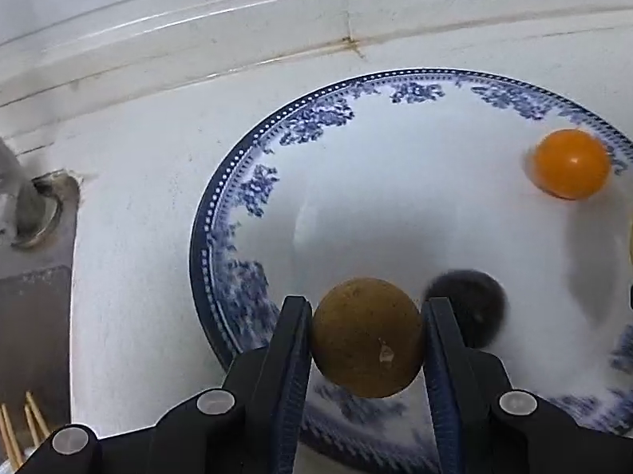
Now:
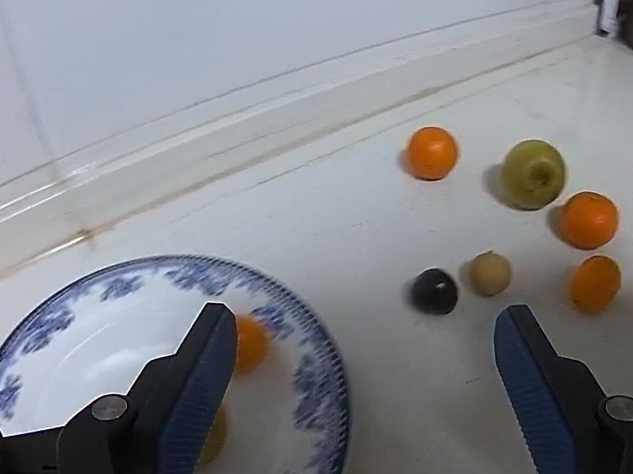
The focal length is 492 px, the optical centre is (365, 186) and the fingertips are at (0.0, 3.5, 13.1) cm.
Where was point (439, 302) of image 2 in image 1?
out of view
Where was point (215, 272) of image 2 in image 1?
[531, 97]
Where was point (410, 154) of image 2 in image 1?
out of view
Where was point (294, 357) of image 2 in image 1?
[631, 193]
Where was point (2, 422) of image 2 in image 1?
[248, 222]
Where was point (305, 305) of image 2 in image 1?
out of view
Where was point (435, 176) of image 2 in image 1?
out of view
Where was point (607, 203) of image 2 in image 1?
out of view
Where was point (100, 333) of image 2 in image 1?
[386, 137]
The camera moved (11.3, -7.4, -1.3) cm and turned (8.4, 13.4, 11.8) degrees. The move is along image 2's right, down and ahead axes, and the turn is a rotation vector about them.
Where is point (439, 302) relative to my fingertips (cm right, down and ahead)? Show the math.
Match in image 1: out of view, so can't triangulate
Depth ~ 26.8 cm
Right of the camera ~ 4.2 cm
Down from the camera ~ 6.5 cm
Offset = (right, down, depth) - fingertips = (4.2, 6.5, 26.8) - (0.0, 3.5, 13.1) = (4.2, 3.0, 13.7) cm
Between the fingers? no
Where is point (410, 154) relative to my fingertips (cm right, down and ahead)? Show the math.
Match in image 1: out of view, so can't triangulate
Depth ~ 37.3 cm
Right of the camera = (x - centre x) * depth / focal length = (410 - 365) * 37.3 / 492 = 3.4 cm
Down from the camera = (y - centre y) * depth / focal length = (154 - 186) * 37.3 / 492 = -2.4 cm
Offset = (right, down, depth) - fingertips = (3.4, -2.4, 37.3) - (0.0, 3.5, 13.1) = (3.4, -5.9, 24.2) cm
Between the fingers? no
